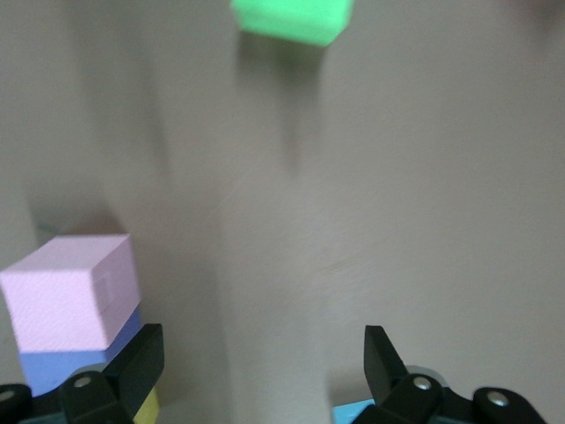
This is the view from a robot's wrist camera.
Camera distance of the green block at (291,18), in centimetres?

17.8 cm

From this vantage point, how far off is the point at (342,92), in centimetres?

24.6 cm

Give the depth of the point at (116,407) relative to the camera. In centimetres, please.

8.5 cm

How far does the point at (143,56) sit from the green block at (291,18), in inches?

4.6 in

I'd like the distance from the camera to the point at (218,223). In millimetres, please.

273 mm

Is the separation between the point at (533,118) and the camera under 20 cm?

no

